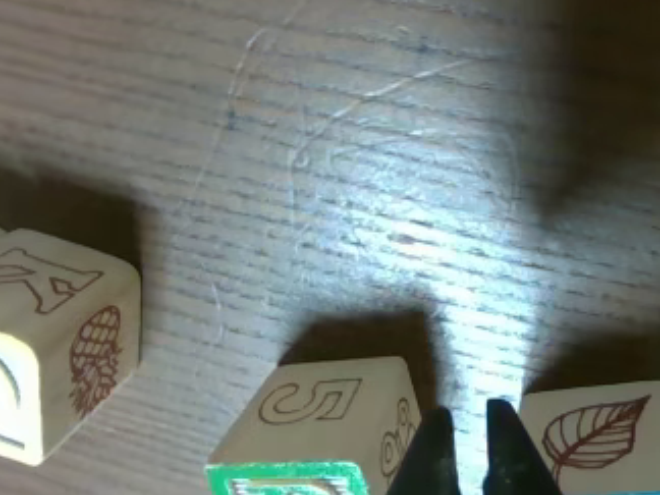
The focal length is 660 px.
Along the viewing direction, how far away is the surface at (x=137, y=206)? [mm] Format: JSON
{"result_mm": 142}
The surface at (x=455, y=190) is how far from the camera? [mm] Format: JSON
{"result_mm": 116}
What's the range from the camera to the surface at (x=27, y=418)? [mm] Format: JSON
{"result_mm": 132}
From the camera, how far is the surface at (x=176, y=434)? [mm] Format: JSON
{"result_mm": 167}
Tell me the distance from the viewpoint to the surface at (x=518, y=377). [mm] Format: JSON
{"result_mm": 128}
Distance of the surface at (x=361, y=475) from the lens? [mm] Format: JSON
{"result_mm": 112}
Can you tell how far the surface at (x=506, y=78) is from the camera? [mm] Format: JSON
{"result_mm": 105}
